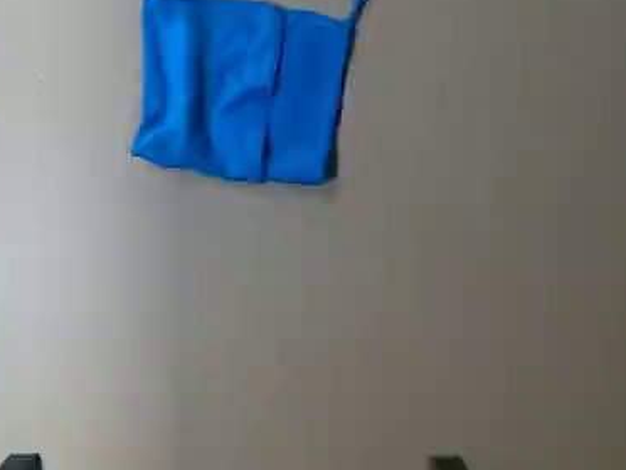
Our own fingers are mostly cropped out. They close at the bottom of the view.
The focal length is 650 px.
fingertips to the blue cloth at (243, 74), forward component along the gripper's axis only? ~41.5 centimeters.
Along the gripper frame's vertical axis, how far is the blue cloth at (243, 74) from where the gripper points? Up: 14.2 centimeters.
